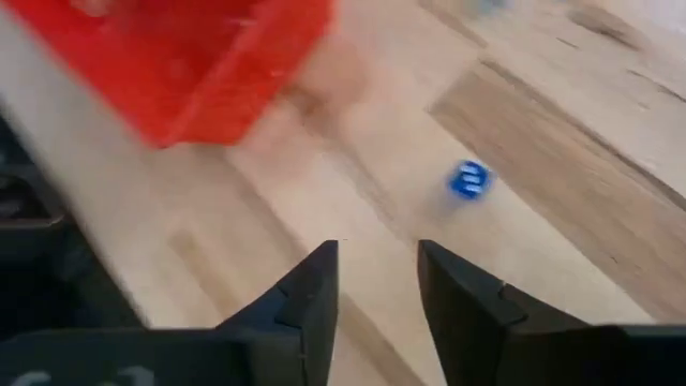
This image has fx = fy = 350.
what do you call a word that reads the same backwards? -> a palindrome
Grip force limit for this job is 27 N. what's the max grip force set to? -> 27 N
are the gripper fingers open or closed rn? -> open
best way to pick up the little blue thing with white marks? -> Close the fingers gently on two opposite sides and lift straight up.
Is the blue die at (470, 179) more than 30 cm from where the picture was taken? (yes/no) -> No
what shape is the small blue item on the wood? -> It's roughly a cube with rounded corners.
